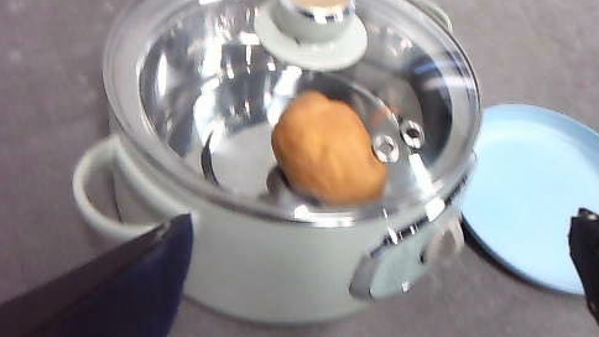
Question: In the hand cam, gripper up or down to aim squarely at the rounded knob at (316, 15)?
A: up B: down
Answer: A

Question: Sideways move to line up with the lid at (214, 52), please.
A: left: 12.9 cm B: right: 12.9 cm
Answer: A

Question: Left of the end effector or right of it, where's the rounded knob at (316, 15)?
A: right B: left
Answer: B

Question: Distance of the orange-brown potato from the lens?
A: 25.4 cm B: 38.4 cm
Answer: B

Question: how much left or right till im lined up with the orange-brown potato
A: left: 4.3 cm B: right: 4.3 cm
Answer: A

Question: Is the lid at (214, 52) still farther away than 40 cm along the line the tool tip is pointing?
A: Yes B: No
Answer: B

